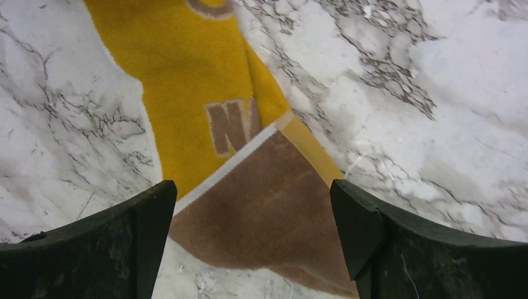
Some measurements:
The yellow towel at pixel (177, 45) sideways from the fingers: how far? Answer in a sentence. For the fingers to line up with the yellow towel at pixel (177, 45), the hand should shift 0.050 meters left.
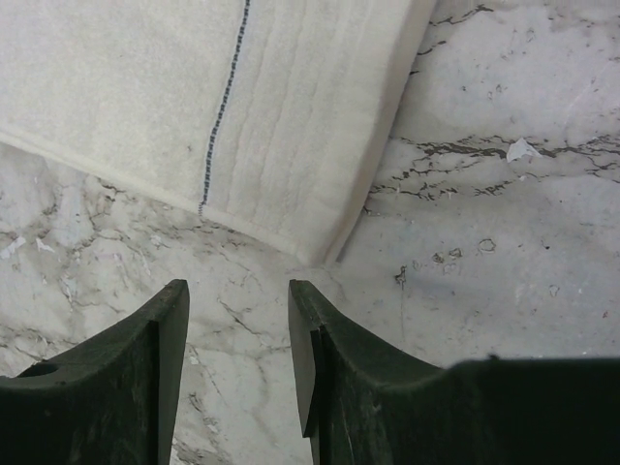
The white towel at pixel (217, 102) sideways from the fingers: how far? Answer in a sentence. For the fingers to line up with the white towel, the hand should shift 0.012 meters left.
